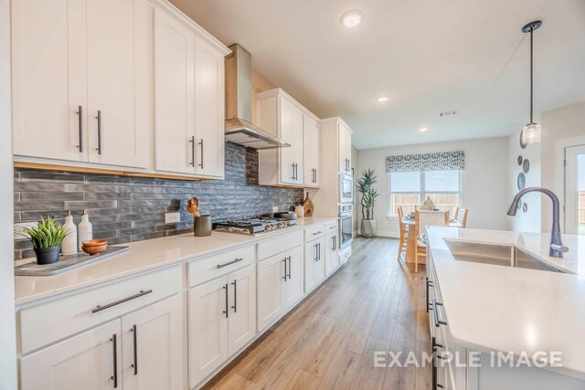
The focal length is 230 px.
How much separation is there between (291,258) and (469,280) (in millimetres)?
1612

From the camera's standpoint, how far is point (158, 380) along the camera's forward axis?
1192 mm

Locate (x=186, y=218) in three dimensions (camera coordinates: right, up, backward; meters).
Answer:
(-0.91, -0.20, -2.00)

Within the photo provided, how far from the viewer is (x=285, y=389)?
4.84 feet

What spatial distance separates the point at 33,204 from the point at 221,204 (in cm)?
131

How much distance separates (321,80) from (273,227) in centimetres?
201

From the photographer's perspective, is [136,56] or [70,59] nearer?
[70,59]

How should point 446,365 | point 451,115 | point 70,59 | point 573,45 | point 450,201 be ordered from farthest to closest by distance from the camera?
point 450,201
point 451,115
point 573,45
point 70,59
point 446,365

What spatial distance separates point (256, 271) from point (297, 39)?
6.98ft

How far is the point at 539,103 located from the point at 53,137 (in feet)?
18.8

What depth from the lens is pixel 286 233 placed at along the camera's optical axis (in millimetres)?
2254

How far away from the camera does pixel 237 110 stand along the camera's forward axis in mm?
2248

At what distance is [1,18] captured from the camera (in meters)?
0.72

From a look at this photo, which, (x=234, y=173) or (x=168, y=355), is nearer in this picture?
(x=168, y=355)

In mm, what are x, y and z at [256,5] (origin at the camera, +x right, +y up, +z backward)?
(-280, 1468, -1815)

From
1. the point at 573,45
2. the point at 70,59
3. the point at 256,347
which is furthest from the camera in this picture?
the point at 573,45

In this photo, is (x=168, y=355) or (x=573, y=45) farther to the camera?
(x=573, y=45)

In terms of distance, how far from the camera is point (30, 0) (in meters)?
1.01

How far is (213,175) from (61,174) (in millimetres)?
883

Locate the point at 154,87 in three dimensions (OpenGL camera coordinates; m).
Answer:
(-0.89, 0.69, -1.50)

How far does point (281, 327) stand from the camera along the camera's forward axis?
84.7 inches

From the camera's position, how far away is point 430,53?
2404 millimetres

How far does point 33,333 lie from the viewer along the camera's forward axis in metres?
0.81
